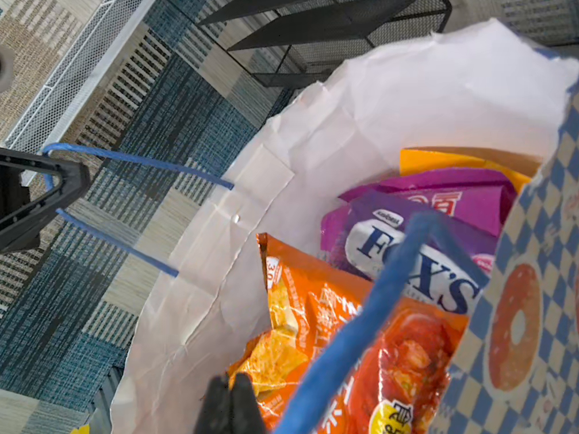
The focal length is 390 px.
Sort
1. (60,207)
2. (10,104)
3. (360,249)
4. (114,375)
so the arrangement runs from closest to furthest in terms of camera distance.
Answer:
(60,207), (360,249), (10,104), (114,375)

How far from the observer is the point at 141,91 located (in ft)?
2.272

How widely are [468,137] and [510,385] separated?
13.2 centimetres

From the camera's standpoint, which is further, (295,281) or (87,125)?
(87,125)

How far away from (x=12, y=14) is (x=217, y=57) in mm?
374

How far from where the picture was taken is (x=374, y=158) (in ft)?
0.964

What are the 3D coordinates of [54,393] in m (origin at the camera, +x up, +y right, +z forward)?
(-0.327, -0.468, 0.737)

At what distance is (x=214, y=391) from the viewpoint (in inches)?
3.49

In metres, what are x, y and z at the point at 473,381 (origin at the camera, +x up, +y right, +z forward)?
(-0.050, 0.059, 0.145)

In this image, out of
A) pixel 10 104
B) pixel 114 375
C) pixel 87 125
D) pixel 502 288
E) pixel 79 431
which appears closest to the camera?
pixel 502 288

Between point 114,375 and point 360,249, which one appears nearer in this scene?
point 360,249

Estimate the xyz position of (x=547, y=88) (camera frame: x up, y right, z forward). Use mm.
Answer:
(55, 112, 189)

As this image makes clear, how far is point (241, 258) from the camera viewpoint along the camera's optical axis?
0.326m

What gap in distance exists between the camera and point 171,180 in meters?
0.776

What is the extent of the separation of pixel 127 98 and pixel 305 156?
524 mm

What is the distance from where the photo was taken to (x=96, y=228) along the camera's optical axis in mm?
707

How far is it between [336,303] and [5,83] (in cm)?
26.4

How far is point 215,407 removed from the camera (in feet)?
0.272

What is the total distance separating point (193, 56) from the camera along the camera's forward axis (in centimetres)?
73.9

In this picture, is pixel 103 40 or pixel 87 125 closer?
pixel 103 40

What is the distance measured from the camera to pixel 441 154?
0.837 ft

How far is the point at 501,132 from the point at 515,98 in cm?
2.5

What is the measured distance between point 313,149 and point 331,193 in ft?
0.124
